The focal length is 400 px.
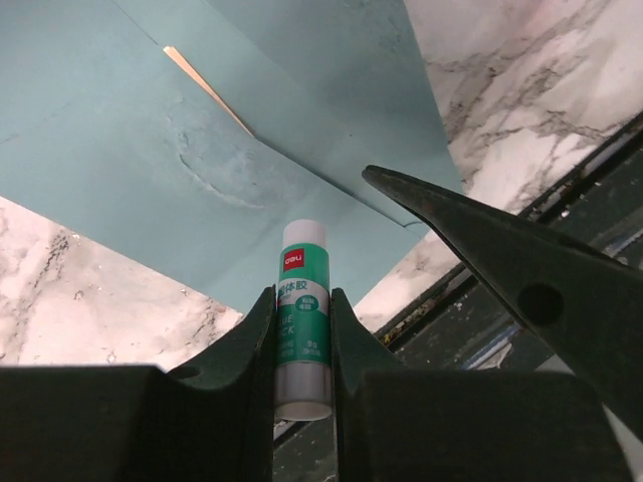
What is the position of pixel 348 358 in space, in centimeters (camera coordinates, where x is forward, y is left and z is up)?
(8.2, -0.5, -2.4)

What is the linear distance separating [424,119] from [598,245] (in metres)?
0.175

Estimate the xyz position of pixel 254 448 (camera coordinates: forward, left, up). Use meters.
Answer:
(0.068, 0.012, -0.035)

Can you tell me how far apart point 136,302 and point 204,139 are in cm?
9.2

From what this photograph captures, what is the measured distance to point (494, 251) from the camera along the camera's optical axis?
3.41 inches

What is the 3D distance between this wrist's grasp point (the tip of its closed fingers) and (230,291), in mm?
76

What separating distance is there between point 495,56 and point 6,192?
0.222m

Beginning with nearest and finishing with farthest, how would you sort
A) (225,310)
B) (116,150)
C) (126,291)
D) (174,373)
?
(174,373), (116,150), (126,291), (225,310)

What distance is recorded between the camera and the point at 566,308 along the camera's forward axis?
0.231 feet

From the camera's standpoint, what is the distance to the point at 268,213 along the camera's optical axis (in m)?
0.193

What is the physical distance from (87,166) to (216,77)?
64 mm

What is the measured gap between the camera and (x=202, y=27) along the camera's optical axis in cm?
14.8

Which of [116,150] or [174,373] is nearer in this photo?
[174,373]

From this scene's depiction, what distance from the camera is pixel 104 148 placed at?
15.9 cm

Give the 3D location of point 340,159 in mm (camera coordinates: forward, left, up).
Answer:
(188, -7, 41)

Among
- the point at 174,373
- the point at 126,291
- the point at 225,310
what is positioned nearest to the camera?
the point at 174,373

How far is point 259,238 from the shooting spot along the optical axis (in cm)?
19.8

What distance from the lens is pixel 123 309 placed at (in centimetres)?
19.9

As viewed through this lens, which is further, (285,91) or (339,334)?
(285,91)

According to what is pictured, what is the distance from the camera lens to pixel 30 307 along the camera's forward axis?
18.5cm

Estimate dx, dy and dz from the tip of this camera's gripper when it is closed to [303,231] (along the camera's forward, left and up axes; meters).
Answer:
(0.006, 0.001, 0.024)

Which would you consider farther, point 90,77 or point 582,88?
point 582,88

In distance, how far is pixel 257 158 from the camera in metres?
0.178

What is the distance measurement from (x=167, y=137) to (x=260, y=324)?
0.101m

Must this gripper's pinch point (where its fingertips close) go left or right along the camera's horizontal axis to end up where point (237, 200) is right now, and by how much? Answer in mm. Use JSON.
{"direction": "left", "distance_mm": 34}

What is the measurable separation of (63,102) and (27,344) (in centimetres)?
12.4

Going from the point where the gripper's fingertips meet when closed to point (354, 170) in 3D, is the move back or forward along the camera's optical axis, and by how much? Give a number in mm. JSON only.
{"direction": "forward", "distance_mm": 44}
